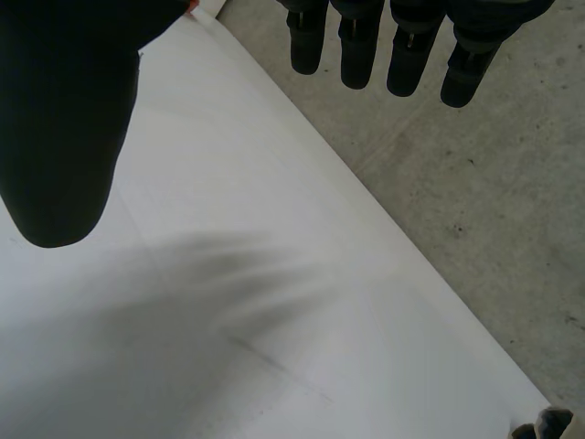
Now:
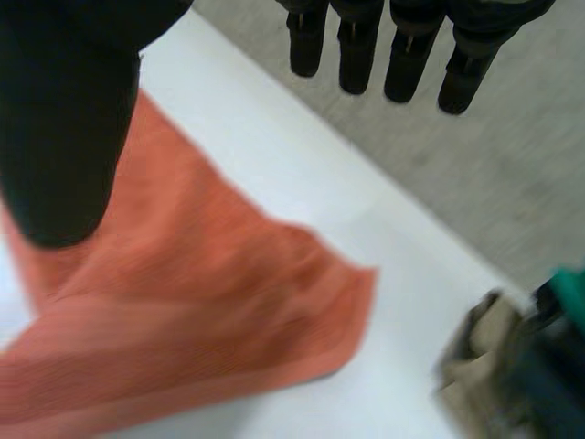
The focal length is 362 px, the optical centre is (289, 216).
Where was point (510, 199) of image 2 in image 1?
[557, 297]
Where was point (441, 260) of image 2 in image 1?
[472, 354]
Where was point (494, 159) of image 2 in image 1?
[542, 247]
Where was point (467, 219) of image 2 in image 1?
[501, 311]
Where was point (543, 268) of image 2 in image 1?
out of view
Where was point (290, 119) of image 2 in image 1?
[316, 162]
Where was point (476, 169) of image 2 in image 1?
[518, 255]
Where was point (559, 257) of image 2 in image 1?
out of view
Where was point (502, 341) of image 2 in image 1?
out of view
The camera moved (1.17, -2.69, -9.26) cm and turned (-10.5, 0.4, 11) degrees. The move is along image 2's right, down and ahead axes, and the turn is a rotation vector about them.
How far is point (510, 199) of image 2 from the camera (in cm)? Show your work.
Same point in image 1: (557, 297)
Lens distortion: small
Corrected for the turn = (557, 297) rotated by (10.5, -0.4, -11) degrees = (554, 178)
Shift in x = 554 - 510 = 44 px
Pixels from centre = 554 - 289 = 265 px
Depth = (focal length × move right - pixels from centre × move ahead) / shift = (362 × 1.17 - 265 × (-9.26)) / 44 = (423.54 - (-2453.9)) / 44 = 2877.44 / 44 = 65.4 cm
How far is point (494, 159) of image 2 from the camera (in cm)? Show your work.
Same point in image 1: (542, 247)
Lens distortion: small
Corrected for the turn = (542, 247) rotated by (10.5, -0.4, -11) degrees = (537, 132)
Shift in x = 537 - 494 = 43 px
Pixels from centre = 537 - 289 = 248 px
Depth = (focal length × move right - pixels from centre × move ahead) / shift = (362 × 1.17 - 248 × (-9.26)) / 43 = (423.54 - (-2296.48)) / 43 = 2720.02 / 43 = 63.3 cm
